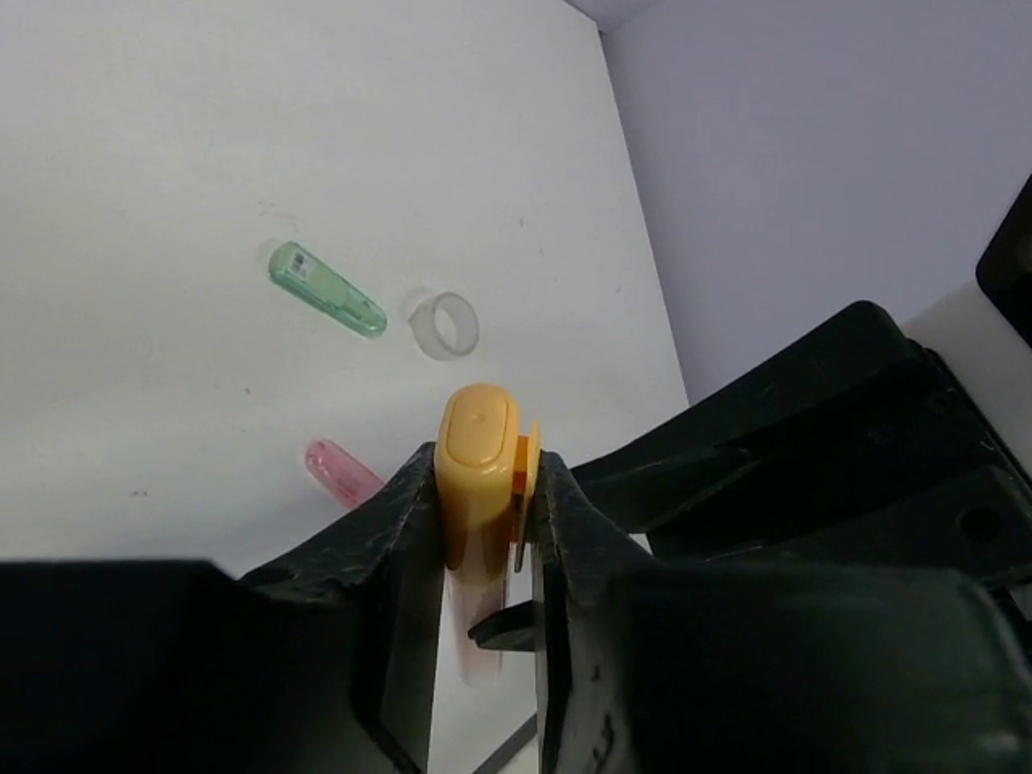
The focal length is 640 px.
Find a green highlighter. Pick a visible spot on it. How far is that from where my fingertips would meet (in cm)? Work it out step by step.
Where the fingertips would meet: at (490, 463), depth ≈ 14.9 cm
Green highlighter: at (299, 273), depth ≈ 37.4 cm
Ahead = object depth - fingertip depth = 37.4 - 14.9 = 22.5 cm
Right of the fingertips ≈ -12.2 cm
Down from the fingertips ≈ -8.7 cm
Total distance = √(ahead² + right² + down²) = √(22.5² + (-12.2)² + (-8.7)²) = 27.0 cm
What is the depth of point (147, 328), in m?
0.31
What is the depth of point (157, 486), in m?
0.30
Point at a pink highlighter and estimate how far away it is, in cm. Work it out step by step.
Position in the image: (334, 468)
Edges: (325, 488), (353, 458)
Size in pixels = √((353 - 325)² + (488 - 458)²) = 41 px
Actual size ≈ 2.4 cm
Depth = focal length · actual size / size in pixels = 640 · 2.4 / 41 = 37.5 cm
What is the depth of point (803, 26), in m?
0.72
